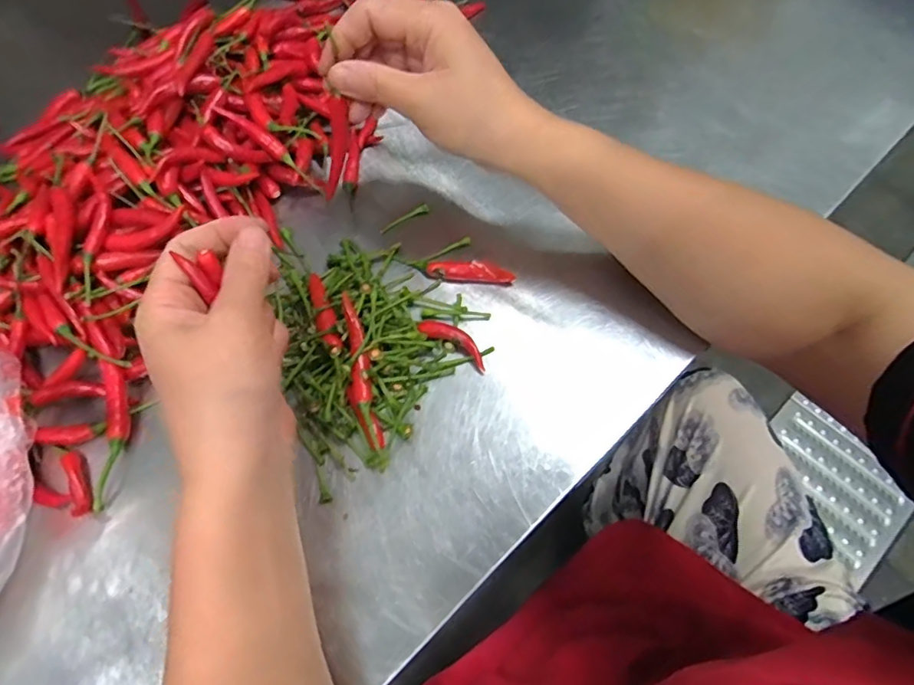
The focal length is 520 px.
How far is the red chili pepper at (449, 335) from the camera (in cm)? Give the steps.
Edge pixels: (417, 324), (484, 369)
Physical span ≈ 5.3 cm
Apparent span = √((484 − 417)² + (369 − 324)²) = 81 px
Depth = focal length × physical span / apparent span = 520 × 5.3 / 81 = 34.0 cm
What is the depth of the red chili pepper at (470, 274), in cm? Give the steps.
Edge pixels: (425, 270), (515, 275)
Physical span ≈ 6.3 cm
Apparent span = √((515 − 425)² + (275 − 270)²) = 90 px
Depth = focal length × physical span / apparent span = 520 × 6.3 / 90 = 36.4 cm
